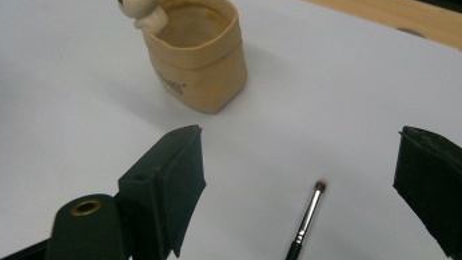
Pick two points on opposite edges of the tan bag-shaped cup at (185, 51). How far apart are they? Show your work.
Real span ≈ 7.1 cm
Opposite edges: (150, 57), (241, 44)
Span in the image = √((241 − 150)² + (57 − 44)²) = 92 px
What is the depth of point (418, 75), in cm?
28.1
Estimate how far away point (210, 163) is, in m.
0.236
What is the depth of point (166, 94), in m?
0.276
